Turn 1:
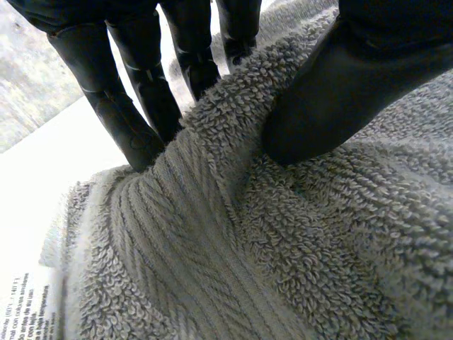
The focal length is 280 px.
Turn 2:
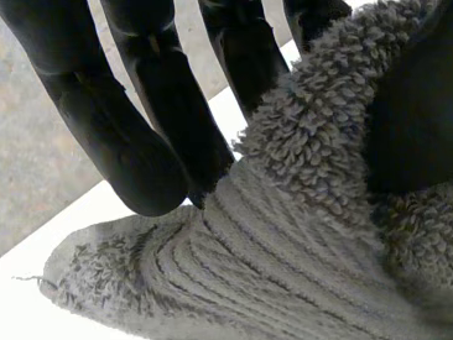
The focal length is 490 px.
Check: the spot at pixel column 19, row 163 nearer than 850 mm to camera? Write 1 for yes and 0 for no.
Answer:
1
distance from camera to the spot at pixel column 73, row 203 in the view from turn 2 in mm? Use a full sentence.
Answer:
The camera is separated from the spot at pixel column 73, row 203 in the view from turn 2 by 643 mm.
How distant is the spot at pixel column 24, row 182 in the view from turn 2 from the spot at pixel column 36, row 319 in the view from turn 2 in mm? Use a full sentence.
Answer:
In the real scene, the spot at pixel column 36, row 319 in the view from turn 2 and the spot at pixel column 24, row 182 in the view from turn 2 are separated by 227 mm, point to point.
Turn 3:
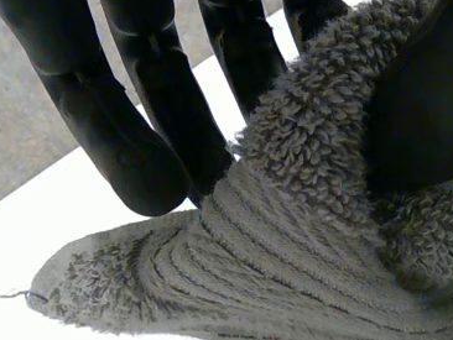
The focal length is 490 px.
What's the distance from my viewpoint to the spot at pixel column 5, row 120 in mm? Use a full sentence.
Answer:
From the viewpoint of this photo, the spot at pixel column 5, row 120 is 617 mm away.
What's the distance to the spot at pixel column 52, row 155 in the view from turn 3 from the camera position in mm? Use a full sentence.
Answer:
The distance from the camera to the spot at pixel column 52, row 155 in the view from turn 3 is 646 mm.
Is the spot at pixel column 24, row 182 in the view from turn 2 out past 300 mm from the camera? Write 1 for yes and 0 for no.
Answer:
1
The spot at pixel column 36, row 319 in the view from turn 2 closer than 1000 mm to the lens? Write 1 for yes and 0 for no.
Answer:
1
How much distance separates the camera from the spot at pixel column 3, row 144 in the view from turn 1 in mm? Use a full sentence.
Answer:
By my estimate, the spot at pixel column 3, row 144 in the view from turn 1 is 489 mm from the camera.
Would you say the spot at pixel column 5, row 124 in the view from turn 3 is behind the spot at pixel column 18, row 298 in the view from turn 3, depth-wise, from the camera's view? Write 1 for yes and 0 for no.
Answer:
1
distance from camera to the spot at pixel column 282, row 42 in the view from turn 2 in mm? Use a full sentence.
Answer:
The depth of the spot at pixel column 282, row 42 in the view from turn 2 is 700 mm.
